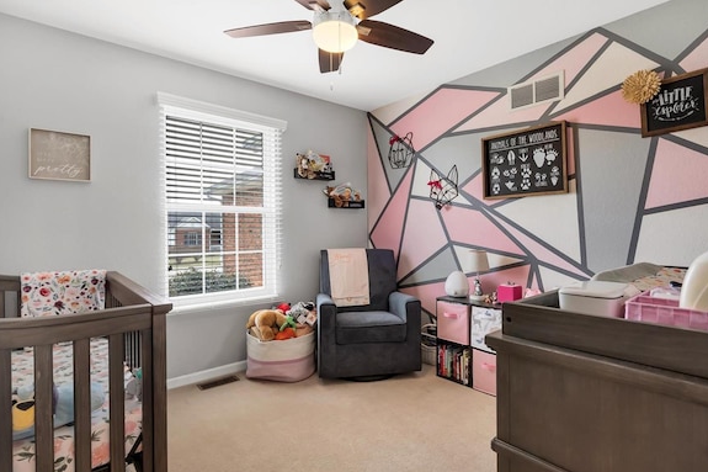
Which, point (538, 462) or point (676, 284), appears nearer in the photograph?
point (538, 462)

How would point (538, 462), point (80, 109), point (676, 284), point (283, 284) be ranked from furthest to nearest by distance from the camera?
point (283, 284) → point (80, 109) → point (676, 284) → point (538, 462)

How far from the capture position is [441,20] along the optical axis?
231cm

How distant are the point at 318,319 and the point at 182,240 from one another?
1.28 meters

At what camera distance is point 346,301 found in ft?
11.1

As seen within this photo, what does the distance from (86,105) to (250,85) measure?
124cm

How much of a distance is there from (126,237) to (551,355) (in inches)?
112

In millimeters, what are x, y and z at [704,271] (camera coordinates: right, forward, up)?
(700, 695, -71)

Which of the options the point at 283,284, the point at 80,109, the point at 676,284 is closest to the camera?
the point at 676,284

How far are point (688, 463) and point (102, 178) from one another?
318cm

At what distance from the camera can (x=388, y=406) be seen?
8.19 feet

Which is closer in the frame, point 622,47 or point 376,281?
point 622,47

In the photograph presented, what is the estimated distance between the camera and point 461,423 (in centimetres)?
225

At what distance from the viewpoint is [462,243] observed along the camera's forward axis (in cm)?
321

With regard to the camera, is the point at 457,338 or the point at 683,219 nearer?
the point at 683,219

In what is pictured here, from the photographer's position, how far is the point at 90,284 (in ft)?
7.15

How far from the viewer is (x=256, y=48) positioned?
2695 millimetres

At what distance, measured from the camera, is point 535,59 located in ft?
8.87

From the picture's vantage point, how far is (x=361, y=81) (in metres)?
3.28

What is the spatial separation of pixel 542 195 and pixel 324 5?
6.50ft

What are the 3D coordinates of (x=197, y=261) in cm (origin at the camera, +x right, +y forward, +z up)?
(-130, 308, -22)

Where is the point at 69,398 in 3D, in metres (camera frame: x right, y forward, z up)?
(-0.92, 1.21, -0.52)

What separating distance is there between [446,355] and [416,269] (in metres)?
0.94
